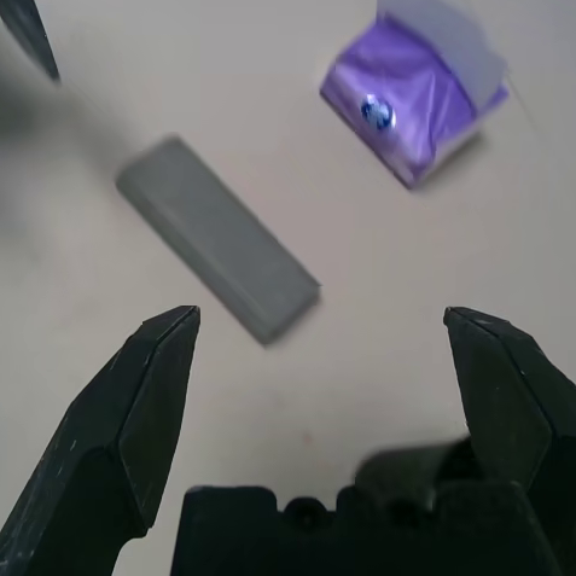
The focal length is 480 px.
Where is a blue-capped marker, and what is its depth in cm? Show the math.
Location: (378, 111)
Edge pixels: (364, 99), (392, 127)
Span in pixels = √((392 − 364)² + (127 − 99)²) = 40 px
Real span ≈ 3.2 cm
Depth = focal length × real span / span in pixels = 480 × 3.2 / 40 = 38.4 cm
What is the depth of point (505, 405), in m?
0.094
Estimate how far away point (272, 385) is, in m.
0.325
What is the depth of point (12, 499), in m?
0.267
